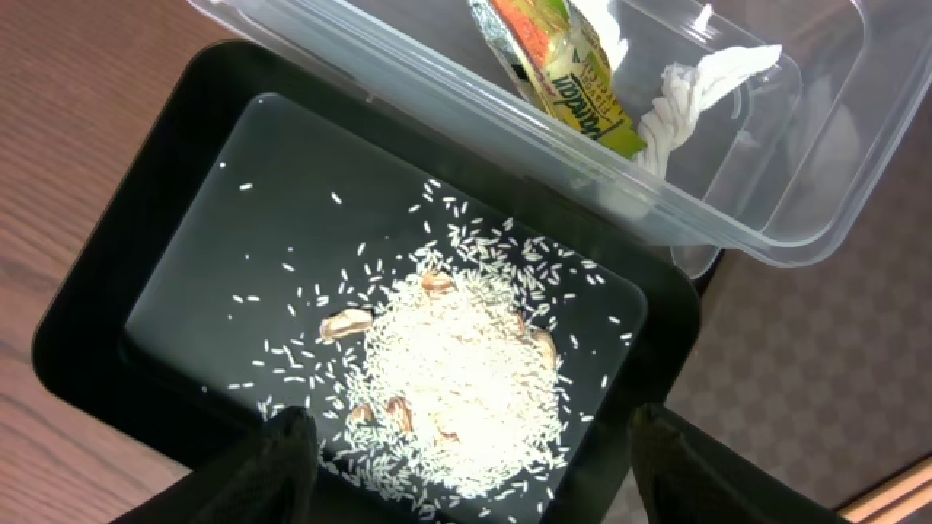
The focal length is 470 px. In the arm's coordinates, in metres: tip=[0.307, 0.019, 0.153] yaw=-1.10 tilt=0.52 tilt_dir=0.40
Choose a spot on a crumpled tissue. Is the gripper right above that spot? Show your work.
Crumpled tissue: pixel (692, 88)
Where the gripper would land: (456, 344)
Error right in the image ≈ 0.118 m
Error up in the image ≈ 0.132 m
Image right, in the arm's axes = (cos(yaw), sin(yaw)) = (cos(-1.10), sin(-1.10)) = (0.454, -0.891)
Image up, in the arm's axes = (-sin(yaw), cos(yaw)) = (0.891, 0.454)
Move = error right * image right + error up * image up = 0.118 * (0.454, -0.891) + 0.132 * (0.891, 0.454) = (0.171, -0.045) m
New position = tip + move = (0.307, 0.019) + (0.171, -0.045) = (0.478, -0.026) m
Length of the move = sqrt(0.171^2 + (-0.045)^2) = 0.177 m
Lined up (within 0.02 m)? 0.177 >= 0.02, so no
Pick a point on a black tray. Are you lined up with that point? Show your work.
Black tray: pixel (133, 248)
Where the gripper would land: (456, 344)
Error right in the image ≈ -0.166 m
Error up in the image ≈ 0.049 m
Image right, in the arm's axes = (cos(yaw), sin(yaw)) = (cos(-1.10), sin(-1.10)) = (0.454, -0.891)
Image up, in the arm's axes = (-sin(yaw), cos(yaw)) = (0.891, 0.454)
Move = error right * image right + error up * image up = -0.166 * (0.454, -0.891) + 0.049 * (0.891, 0.454) = (-0.032, 0.170) m
New position = tip + move = (0.307, 0.019) + (-0.032, 0.170) = (0.275, 0.189) m
Length of the move = sqrt((-0.032)^2 + 0.170^2) = 0.173 m
Lined up (within 0.02 m)? 0.173 >= 0.02, so no
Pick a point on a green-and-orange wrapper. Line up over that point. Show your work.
Green-and-orange wrapper: pixel (561, 73)
Where the gripper would land: (456, 344)
Error right in the image ≈ 0.052 m
Error up in the image ≈ 0.139 m
Image right, in the arm's axes = (cos(yaw), sin(yaw)) = (cos(-1.10), sin(-1.10)) = (0.454, -0.891)
Image up, in the arm's axes = (-sin(yaw), cos(yaw)) = (0.891, 0.454)
Move = error right * image right + error up * image up = 0.052 * (0.454, -0.891) + 0.139 * (0.891, 0.454) = (0.147, 0.017) m
New position = tip + move = (0.307, 0.019) + (0.147, 0.017) = (0.454, 0.036) m
Length of the move = sqrt(0.147^2 + 0.017^2) = 0.148 m
Lined up to begin with (within 0.02 m)? 0.148 >= 0.02, so no
